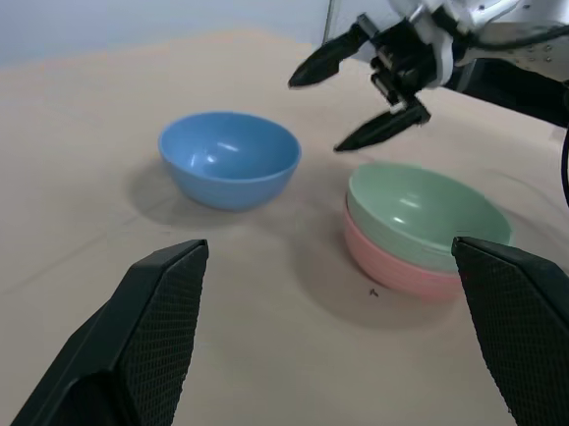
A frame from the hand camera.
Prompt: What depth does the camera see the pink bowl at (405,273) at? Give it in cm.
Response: 27.5 centimeters

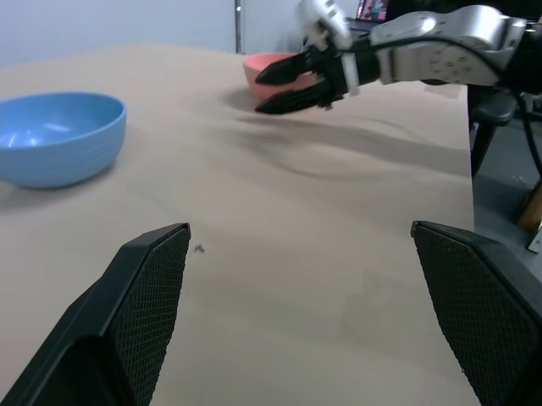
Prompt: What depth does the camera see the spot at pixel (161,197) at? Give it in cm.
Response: 28.6 centimeters

